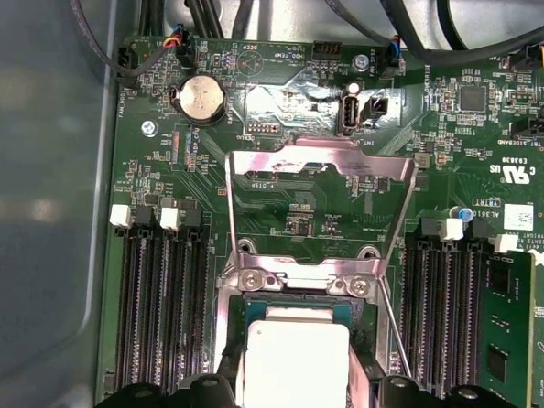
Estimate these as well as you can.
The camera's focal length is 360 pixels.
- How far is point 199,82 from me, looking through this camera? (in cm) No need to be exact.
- 16 centimetres.
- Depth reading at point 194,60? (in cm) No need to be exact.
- 17 centimetres.
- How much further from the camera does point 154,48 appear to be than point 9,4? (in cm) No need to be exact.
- 6 centimetres.
